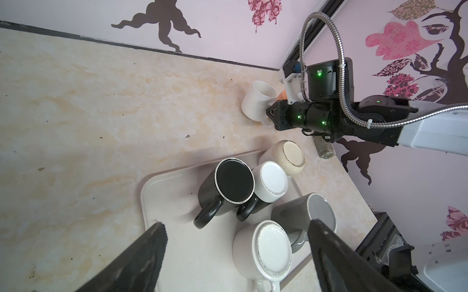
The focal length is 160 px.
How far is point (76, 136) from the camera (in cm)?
30.0
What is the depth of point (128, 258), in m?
0.069
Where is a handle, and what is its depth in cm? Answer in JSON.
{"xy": [207, 213], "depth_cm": 25.7}
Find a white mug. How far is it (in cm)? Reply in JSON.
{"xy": [262, 252], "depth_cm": 26.2}
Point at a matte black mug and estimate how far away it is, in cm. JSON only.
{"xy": [226, 189], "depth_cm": 27.4}
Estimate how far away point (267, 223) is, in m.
0.297
